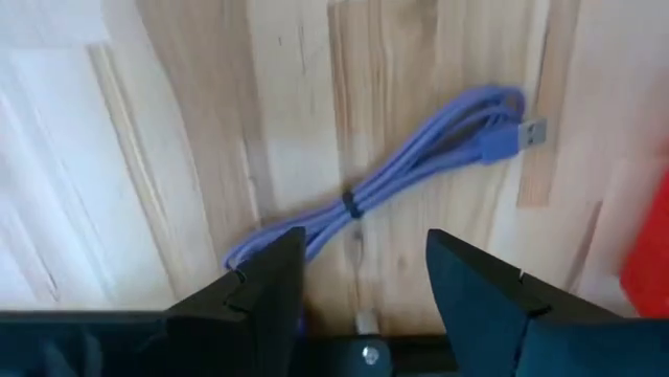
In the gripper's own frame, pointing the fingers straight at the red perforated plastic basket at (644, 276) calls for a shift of 15.0 centimeters to the right and 4.6 centimeters down.
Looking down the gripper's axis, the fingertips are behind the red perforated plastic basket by 5.3 centimeters.
